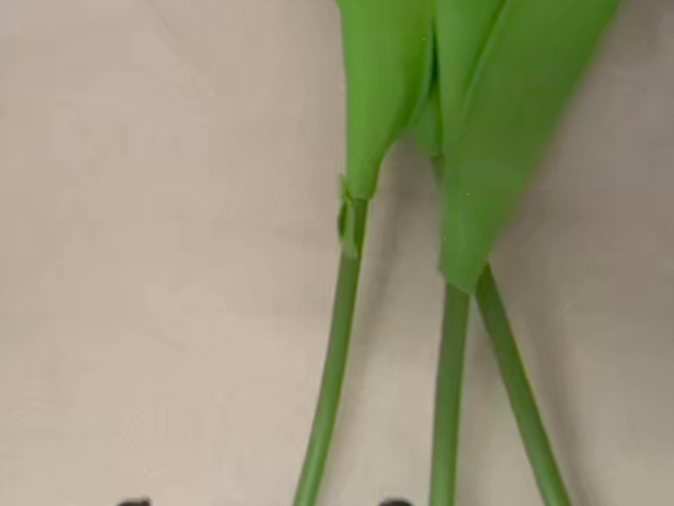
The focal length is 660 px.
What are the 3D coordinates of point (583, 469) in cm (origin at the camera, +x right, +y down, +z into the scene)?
(4.9, 4.0, 14.7)

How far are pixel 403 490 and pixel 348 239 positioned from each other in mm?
54

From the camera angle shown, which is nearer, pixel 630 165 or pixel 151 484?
pixel 630 165

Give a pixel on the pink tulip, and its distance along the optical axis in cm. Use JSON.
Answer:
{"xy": [335, 369], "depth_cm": 15.5}

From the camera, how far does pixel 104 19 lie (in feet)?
0.586

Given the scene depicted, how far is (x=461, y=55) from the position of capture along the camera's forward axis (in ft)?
0.420

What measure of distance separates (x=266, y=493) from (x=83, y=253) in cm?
7.6

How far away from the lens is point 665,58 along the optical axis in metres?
0.145

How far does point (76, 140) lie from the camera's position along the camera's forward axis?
7.05 inches

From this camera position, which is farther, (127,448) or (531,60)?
(127,448)

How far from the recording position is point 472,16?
0.418ft

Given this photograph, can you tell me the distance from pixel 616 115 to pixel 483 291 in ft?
0.150

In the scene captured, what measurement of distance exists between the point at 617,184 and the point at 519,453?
57 millimetres

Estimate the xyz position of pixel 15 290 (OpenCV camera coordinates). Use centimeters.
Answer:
(-9.3, 1.0, 18.2)

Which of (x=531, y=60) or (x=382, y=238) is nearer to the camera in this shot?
(x=531, y=60)

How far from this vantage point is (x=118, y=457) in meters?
0.172

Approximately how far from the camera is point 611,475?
5.73 inches

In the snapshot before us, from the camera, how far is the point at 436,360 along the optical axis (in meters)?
0.154
